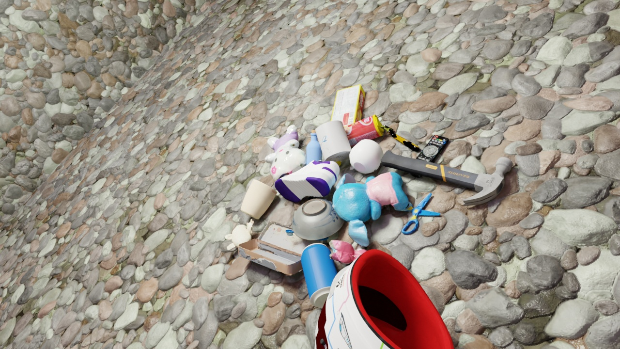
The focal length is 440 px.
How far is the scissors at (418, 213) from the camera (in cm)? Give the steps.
Edge pixels: (403, 234), (437, 212)
Physical span across the line of sight ≈ 9.9 cm
Span in pixels = √((437 - 403)² + (234 - 212)²) = 40 px
Depth = focal length × physical span / span in pixels = 440 × 9.9 / 40 = 108.9 cm
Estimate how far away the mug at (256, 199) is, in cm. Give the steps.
Edge pixels: (265, 184), (247, 215)
Physical span across the line of sight ≈ 11.1 cm
Span in pixels = √((265 - 247)² + (215 - 184)²) = 36 px
Depth = focal length × physical span / span in pixels = 440 × 11.1 / 36 = 135.7 cm
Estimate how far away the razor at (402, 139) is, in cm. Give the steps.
Edge pixels: (381, 126), (419, 151)
Physical span across the line of sight ≈ 13.1 cm
Span in pixels = √((419 - 381)² + (151 - 126)²) = 45 px
Depth = focal length × physical span / span in pixels = 440 × 13.1 / 45 = 128.1 cm
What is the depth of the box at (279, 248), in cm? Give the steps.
Edge pixels: (239, 245), (301, 270)
Physical span across the line of sight ≈ 18.2 cm
Span in pixels = √((301 - 239)² + (270 - 245)²) = 67 px
Depth = focal length × physical span / span in pixels = 440 × 18.2 / 67 = 119.5 cm
